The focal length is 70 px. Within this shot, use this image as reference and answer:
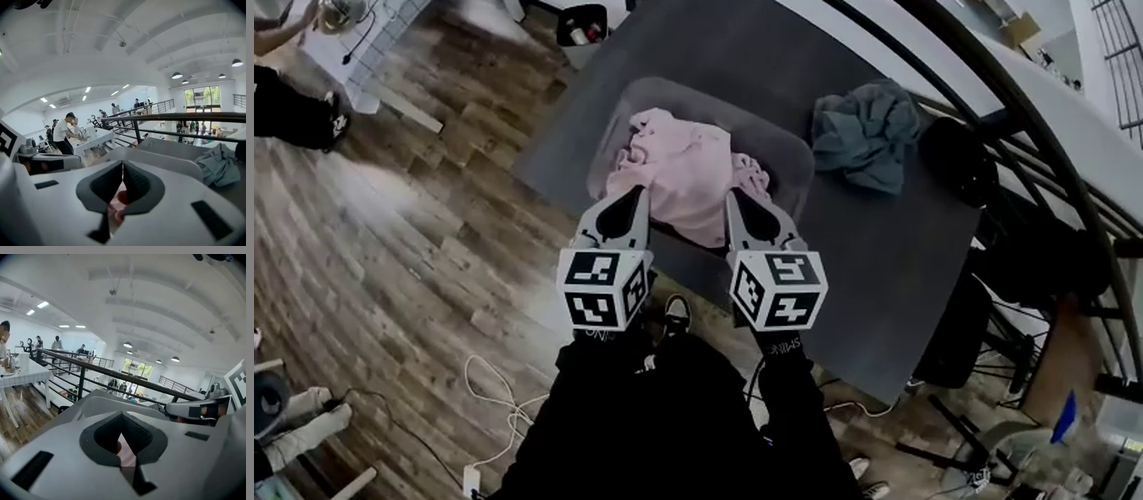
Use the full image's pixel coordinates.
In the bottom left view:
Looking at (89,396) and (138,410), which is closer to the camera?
(138,410)

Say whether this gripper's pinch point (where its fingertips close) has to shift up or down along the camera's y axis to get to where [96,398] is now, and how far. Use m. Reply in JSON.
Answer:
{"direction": "down", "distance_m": 0.050}

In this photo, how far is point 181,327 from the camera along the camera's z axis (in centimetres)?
261.1

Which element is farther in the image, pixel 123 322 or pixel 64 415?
pixel 123 322

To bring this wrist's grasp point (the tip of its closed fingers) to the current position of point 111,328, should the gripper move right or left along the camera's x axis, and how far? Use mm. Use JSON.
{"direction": "left", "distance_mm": 794}

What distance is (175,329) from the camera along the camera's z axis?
2.961 m

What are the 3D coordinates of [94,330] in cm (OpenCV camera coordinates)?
(-136.8, -224.5, 299.7)

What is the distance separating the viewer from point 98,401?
325 millimetres

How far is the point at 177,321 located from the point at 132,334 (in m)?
3.225

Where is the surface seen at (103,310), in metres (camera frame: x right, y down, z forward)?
(-0.919, -3.315, 2.768)

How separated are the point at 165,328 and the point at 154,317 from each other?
92.7 cm

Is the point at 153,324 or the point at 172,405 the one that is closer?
the point at 172,405

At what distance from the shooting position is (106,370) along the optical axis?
0.926m

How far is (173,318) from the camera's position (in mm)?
2267

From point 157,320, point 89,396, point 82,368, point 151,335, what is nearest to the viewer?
point 89,396

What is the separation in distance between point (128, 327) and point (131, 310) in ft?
5.165

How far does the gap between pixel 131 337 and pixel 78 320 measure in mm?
4289

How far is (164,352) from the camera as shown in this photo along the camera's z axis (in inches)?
233.68

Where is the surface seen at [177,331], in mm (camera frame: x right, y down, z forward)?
(2918, -2450, 2990)

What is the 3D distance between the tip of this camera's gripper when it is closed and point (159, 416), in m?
0.330

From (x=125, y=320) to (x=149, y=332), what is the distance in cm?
171.0

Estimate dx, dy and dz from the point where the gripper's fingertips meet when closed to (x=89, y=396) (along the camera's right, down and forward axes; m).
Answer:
(-0.344, 0.140, 0.565)

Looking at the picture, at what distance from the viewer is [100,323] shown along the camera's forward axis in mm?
3101

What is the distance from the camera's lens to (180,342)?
12.377 ft

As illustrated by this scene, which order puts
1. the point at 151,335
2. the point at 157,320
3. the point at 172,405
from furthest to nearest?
1. the point at 151,335
2. the point at 157,320
3. the point at 172,405

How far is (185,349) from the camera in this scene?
13.433 ft

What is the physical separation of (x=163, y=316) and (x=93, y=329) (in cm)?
327.2
